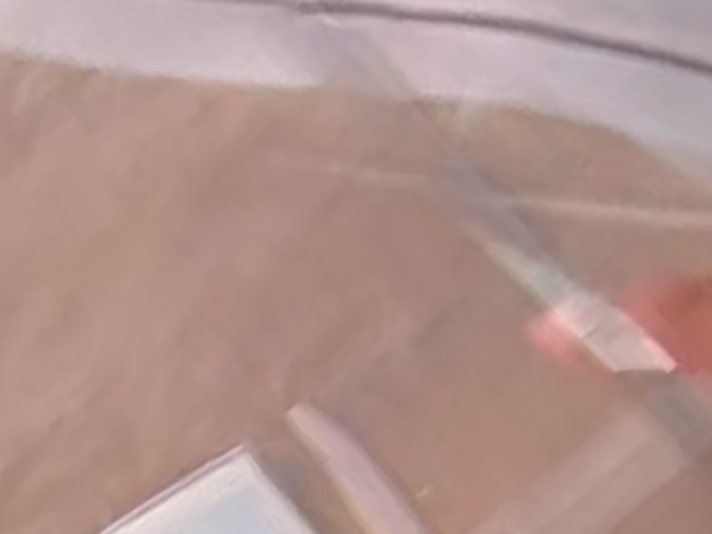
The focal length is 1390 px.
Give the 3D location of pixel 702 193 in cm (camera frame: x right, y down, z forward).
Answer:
(7.8, -1.6, 32.0)

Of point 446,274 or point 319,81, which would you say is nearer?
point 446,274

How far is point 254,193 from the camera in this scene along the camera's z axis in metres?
0.319

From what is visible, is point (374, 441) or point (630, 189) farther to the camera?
point (630, 189)

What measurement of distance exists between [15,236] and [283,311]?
0.207 ft

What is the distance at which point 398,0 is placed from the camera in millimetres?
355

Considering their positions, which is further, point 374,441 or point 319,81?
point 319,81

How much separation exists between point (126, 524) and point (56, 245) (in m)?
0.073

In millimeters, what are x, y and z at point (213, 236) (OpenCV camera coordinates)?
(-32, -7, 312)

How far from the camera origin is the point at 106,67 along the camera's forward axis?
0.340m

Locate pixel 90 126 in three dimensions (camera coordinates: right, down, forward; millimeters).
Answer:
(-63, -33, 328)

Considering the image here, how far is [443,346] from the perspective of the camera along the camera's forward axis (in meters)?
0.293

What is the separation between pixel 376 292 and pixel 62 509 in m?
0.083

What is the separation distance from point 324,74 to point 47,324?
94 millimetres

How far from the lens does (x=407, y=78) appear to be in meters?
0.337

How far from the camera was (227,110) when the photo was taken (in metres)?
0.334

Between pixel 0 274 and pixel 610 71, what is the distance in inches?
5.99

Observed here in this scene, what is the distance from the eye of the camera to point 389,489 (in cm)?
27.3

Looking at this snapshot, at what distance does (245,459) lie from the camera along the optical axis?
0.276m

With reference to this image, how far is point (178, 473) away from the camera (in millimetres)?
274

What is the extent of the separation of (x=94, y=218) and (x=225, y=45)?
0.201 ft
